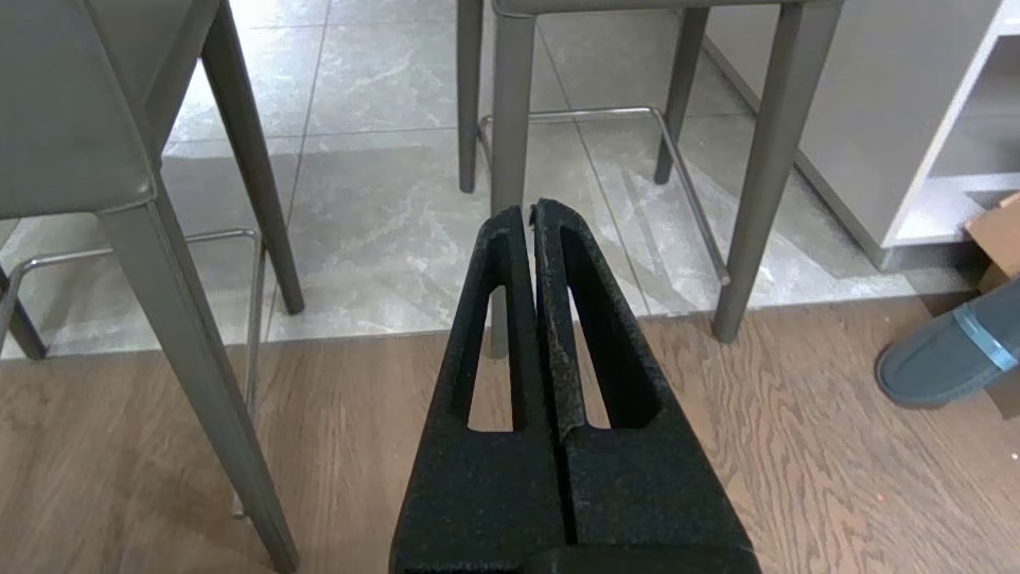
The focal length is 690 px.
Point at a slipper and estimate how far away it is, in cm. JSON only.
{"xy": [974, 343], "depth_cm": 89.5}
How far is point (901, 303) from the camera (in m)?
1.085
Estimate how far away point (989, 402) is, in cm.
94.7
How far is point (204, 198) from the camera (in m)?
1.289
